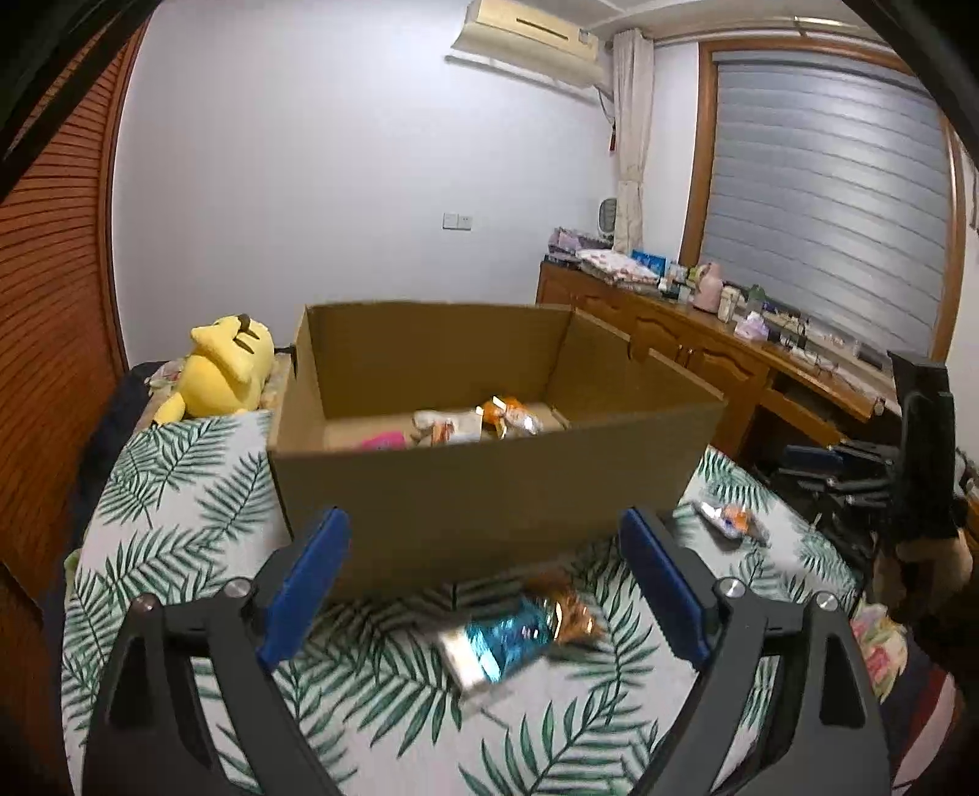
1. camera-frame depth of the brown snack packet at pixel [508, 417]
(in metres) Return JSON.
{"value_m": 0.399}
